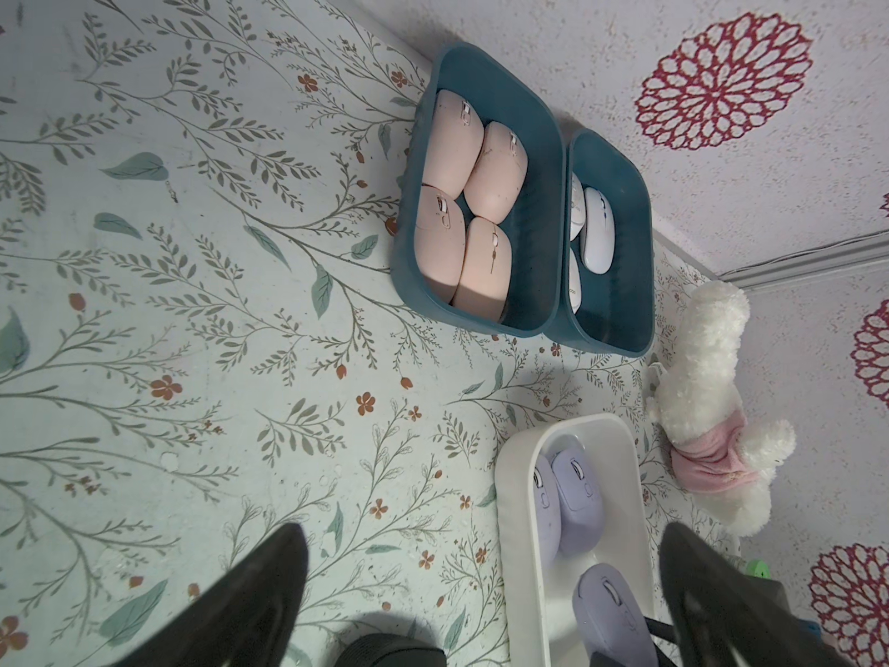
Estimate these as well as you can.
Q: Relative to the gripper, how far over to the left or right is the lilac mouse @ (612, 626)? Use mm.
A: I'd say 103 mm right.
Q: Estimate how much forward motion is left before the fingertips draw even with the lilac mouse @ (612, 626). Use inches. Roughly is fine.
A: Around 4 in to go.
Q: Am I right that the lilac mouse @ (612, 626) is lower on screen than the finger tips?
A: Yes.
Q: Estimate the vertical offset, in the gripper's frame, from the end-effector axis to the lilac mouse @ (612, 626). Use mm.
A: It's 256 mm down in the gripper's frame.
